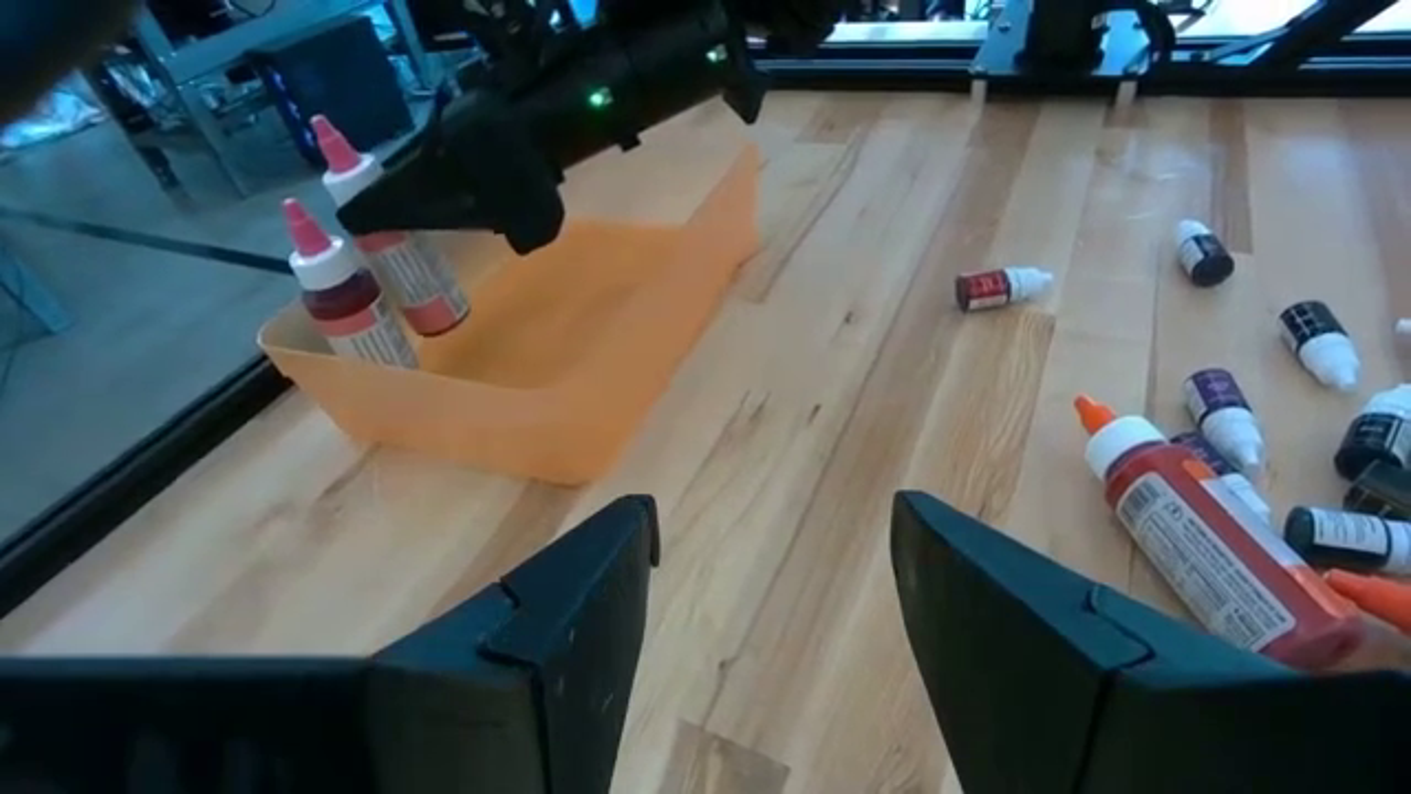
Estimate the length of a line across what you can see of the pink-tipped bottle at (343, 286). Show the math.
Physical size ≈ 3.3 cm
Edges: (305, 308), (369, 273)
Size in the image = √((369 - 305)² + (308 - 273)²) = 73 px
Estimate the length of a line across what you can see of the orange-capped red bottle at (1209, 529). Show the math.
Physical size ≈ 3.4 cm
Edges: (1164, 576), (1238, 500)
Size in the image = √((1238 - 1164)² + (576 - 500)²) = 106 px
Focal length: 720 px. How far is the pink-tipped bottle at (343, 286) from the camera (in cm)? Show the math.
Distance = focal length · physical size / size in the image = 720 · 3.3 / 73 = 32.5 cm
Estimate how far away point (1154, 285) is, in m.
0.371
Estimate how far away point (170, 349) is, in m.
2.114
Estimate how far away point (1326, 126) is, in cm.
46.1
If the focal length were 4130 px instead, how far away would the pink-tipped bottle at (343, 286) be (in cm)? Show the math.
Distance = focal length · physical size / size in the image = 4130 · 3.3 / 73 = 186.7 cm
